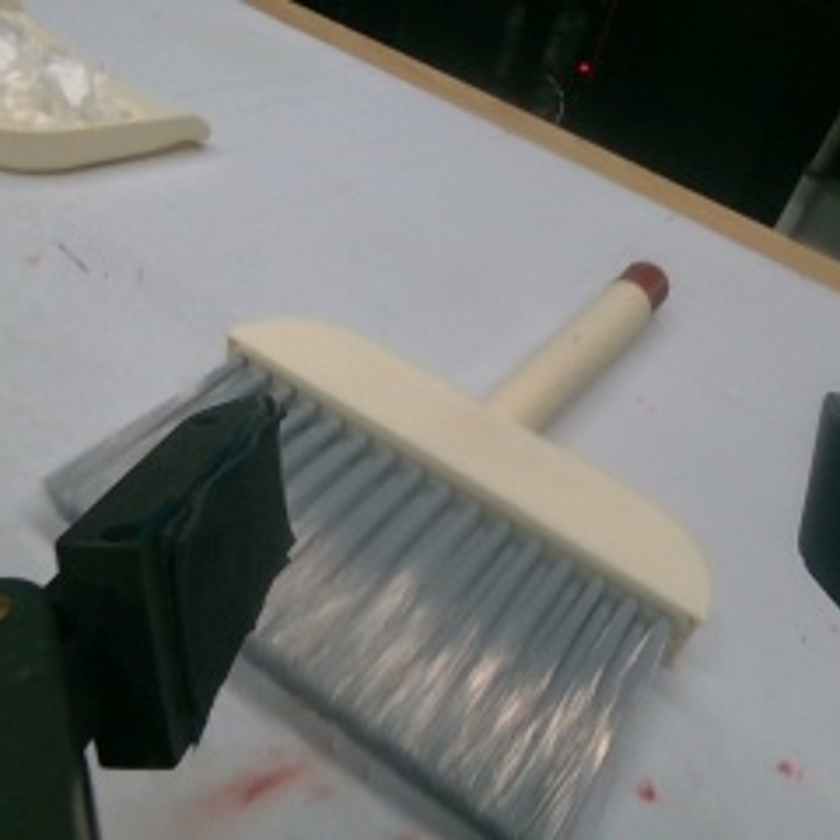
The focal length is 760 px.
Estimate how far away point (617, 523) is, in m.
0.209
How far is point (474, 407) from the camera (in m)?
0.230
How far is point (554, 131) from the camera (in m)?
0.558
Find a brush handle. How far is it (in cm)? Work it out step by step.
Position in the image: (575, 355)
Opposite edges: (564, 327), (603, 368)
Size in pixels = sqrt((603 - 564)^2 + (368 - 327)^2) = 57 px
Physical size: about 2.1 cm
Depth = focal length * physical size / size in pixels = 760 * 2.1 / 57 = 28.0 cm
